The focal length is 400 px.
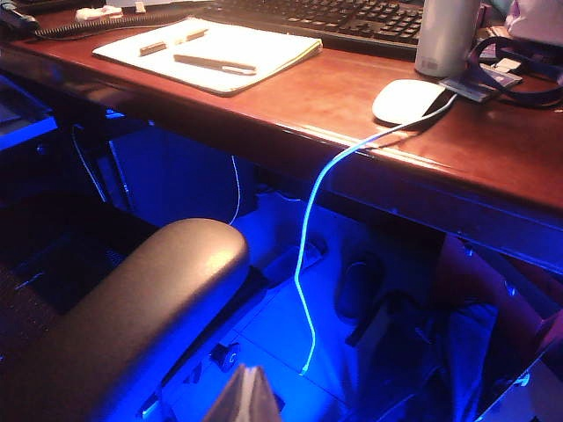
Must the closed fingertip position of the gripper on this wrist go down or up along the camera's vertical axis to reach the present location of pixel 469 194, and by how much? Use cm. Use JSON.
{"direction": "up", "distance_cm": 5.3}

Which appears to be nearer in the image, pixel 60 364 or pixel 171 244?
pixel 60 364

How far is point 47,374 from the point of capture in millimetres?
255

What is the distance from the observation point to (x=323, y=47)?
0.62 meters

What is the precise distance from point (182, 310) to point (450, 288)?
81.3 centimetres

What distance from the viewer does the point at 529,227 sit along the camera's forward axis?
32.4 centimetres

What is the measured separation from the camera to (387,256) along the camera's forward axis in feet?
4.48

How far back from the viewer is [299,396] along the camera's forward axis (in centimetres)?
99.3

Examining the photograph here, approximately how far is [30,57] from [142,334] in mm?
603

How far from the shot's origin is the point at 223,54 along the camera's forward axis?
22.80 inches

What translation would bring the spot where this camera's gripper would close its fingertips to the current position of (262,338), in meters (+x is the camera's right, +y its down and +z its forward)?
(-0.065, 0.319, 1.029)

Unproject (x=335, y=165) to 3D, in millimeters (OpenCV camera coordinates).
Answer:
(48, -48, 413)

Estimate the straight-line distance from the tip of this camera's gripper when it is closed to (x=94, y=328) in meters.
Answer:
0.23

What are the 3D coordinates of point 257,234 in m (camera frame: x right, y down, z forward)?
(-0.118, 0.083, 1.486)

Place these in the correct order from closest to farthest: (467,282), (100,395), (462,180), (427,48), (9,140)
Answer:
1. (100,395)
2. (462,180)
3. (427,48)
4. (9,140)
5. (467,282)

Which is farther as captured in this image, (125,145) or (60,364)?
(125,145)

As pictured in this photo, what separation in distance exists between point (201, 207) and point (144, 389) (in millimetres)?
1095

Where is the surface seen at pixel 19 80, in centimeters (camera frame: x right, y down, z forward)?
(-56.6, -27.7, 84.1)

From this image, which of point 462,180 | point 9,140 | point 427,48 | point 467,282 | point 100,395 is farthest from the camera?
point 467,282

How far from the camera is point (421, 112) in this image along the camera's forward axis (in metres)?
0.42

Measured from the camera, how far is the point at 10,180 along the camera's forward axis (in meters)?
0.82

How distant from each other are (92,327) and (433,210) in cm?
30.1

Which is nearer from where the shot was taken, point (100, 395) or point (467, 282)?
point (100, 395)

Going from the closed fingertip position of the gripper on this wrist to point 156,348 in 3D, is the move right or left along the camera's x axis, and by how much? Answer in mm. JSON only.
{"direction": "left", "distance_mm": 84}

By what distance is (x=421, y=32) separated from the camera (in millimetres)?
517

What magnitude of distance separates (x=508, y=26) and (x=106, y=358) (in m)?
0.63

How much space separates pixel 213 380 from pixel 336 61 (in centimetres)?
81.0
